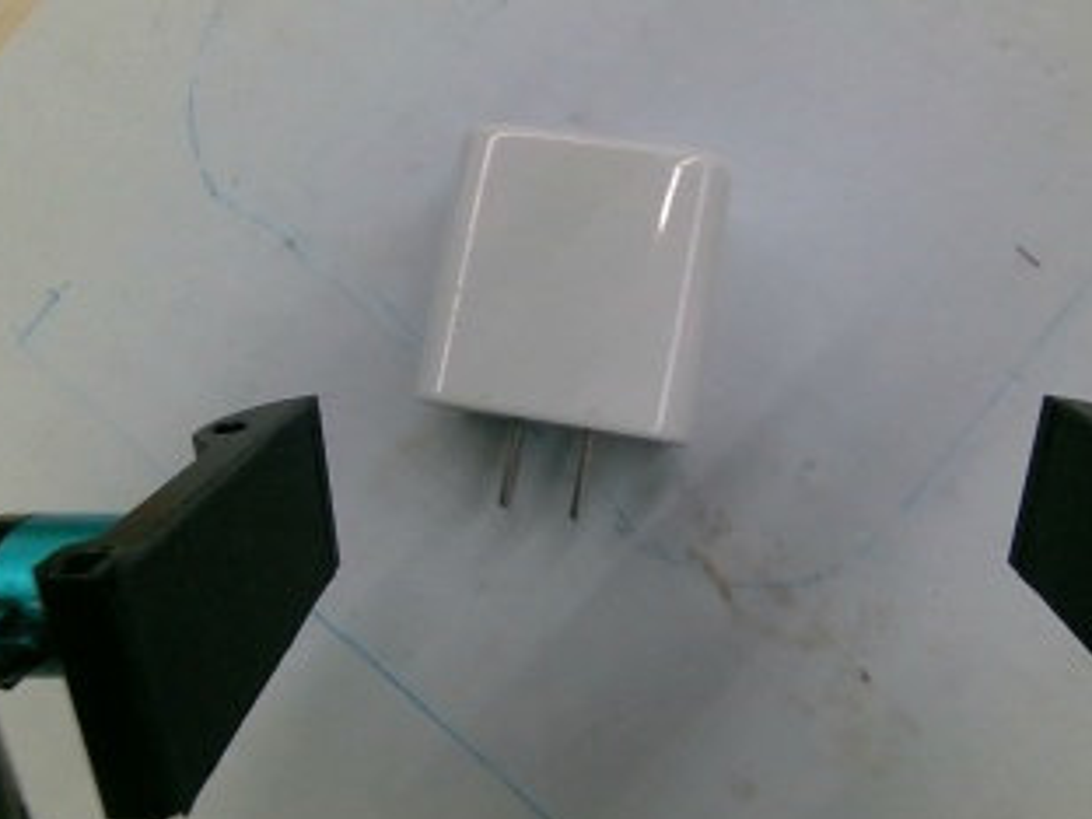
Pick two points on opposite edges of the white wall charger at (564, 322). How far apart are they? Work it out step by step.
True span ≈ 4.6 cm
Opposite edges: (435, 301), (701, 346)
Span in pixels = √((701 - 435)² + (346 - 301)²) = 270 px
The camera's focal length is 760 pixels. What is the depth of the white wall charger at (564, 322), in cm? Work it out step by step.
Distance from the camera = focal length × true span / span in pixels = 760 × 4.6 / 270 = 12.9 cm
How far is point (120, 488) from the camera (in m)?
0.153
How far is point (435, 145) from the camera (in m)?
0.155
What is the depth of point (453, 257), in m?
0.130
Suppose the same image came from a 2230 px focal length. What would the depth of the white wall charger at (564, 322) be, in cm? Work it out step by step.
Distance from the camera = focal length × true span / span in pixels = 2230 × 4.6 / 270 = 38.0 cm
